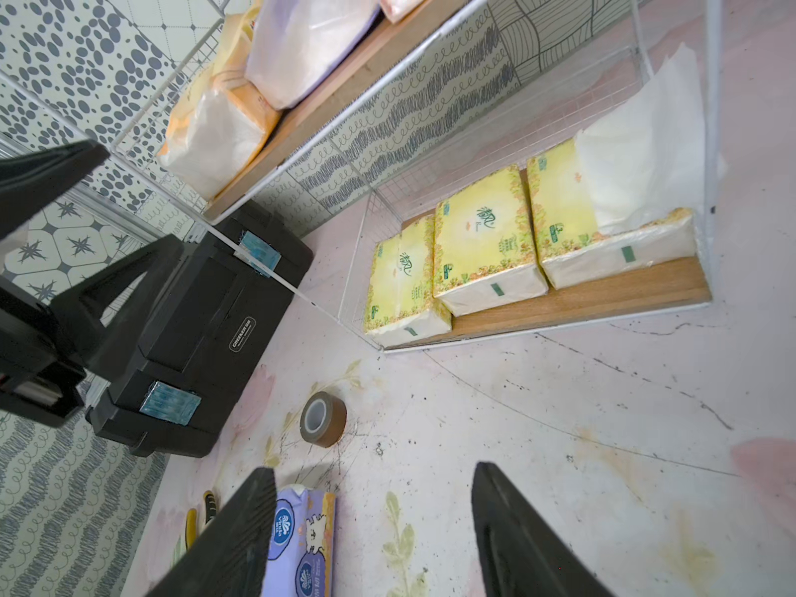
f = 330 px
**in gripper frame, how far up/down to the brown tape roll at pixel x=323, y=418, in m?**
Down 0.215 m

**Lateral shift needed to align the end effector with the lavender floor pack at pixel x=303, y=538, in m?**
Left 0.063 m

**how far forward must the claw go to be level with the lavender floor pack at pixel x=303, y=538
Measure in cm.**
11.6 cm

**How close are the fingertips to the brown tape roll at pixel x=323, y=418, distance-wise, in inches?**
12.6 in

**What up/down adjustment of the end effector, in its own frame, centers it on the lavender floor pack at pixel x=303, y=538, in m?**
Down 0.236 m

